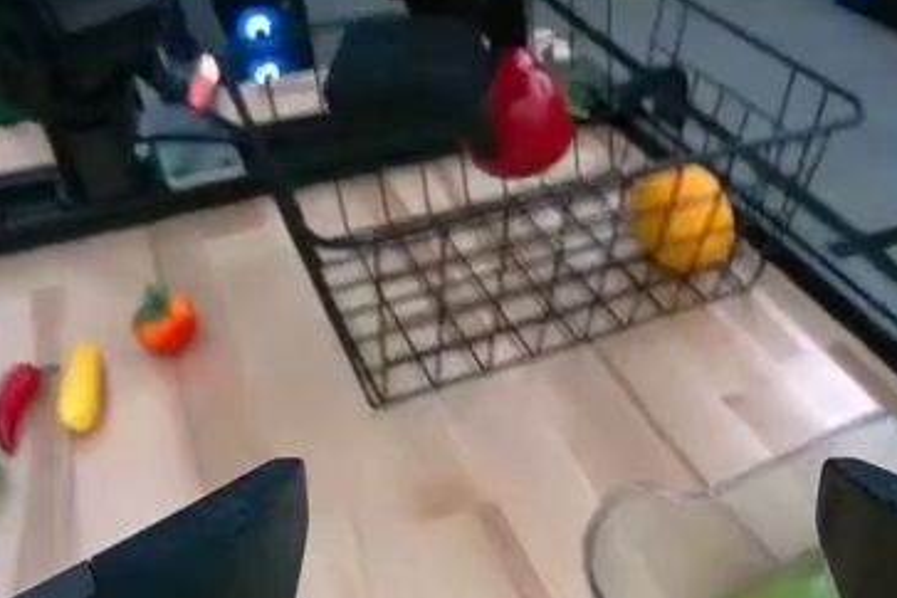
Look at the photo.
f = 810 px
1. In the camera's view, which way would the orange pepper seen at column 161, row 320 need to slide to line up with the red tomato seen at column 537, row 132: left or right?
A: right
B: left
A
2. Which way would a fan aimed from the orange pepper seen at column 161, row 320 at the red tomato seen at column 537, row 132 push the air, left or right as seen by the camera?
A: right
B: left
A
